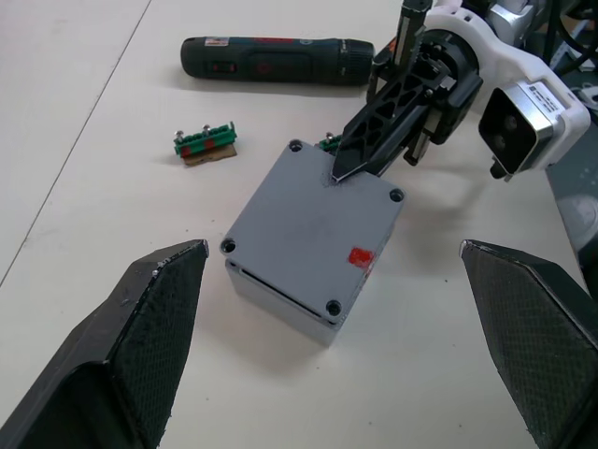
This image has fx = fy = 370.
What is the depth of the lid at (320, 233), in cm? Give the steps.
Real span ≈ 7.1 cm
Edges: (252, 196), (374, 262)
Apparent span = √((374 - 252)² + (262 - 196)²) = 139 px
Depth = focal length · real span / apparent span = 370 · 7.1 / 139 = 18.9 cm
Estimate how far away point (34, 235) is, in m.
0.255
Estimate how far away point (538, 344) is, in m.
0.069
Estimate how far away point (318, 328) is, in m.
0.190
